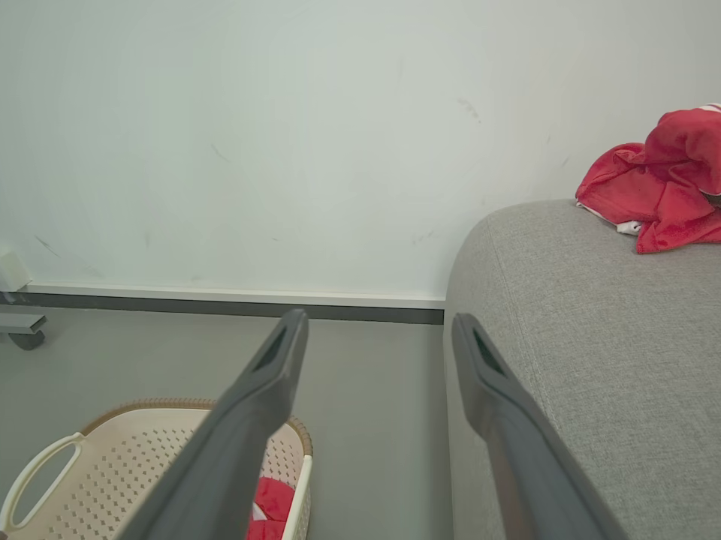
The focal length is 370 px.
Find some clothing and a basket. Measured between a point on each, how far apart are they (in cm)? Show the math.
Clothing: at (690, 184), depth ≈ 31.4 cm
Basket: at (130, 443), depth ≈ 45.0 cm
Gap in the image plane ≈ 65.3 cm
Depth gap = 45.0 - 31.4 = 13.6 cm
Distance = √(gap in the image plane² + depth gap²) = √(65.3² + 13.6²) = 66.7 cm
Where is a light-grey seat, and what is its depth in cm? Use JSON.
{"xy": [683, 351], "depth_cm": 23.0}
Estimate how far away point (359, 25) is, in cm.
49.4
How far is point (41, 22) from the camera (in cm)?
52.2
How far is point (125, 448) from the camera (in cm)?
44.7
